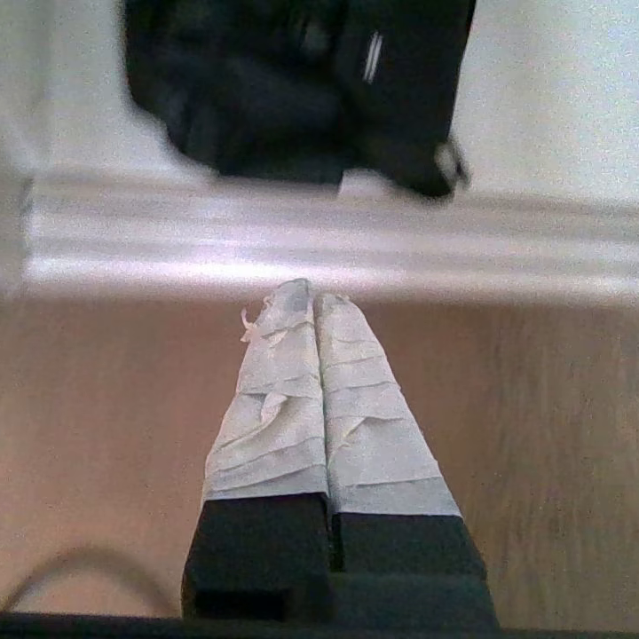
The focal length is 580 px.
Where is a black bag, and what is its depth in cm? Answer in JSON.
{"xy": [298, 90], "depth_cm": 52.0}
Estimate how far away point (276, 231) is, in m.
0.585
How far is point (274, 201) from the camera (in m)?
0.581
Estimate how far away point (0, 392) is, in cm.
59.4
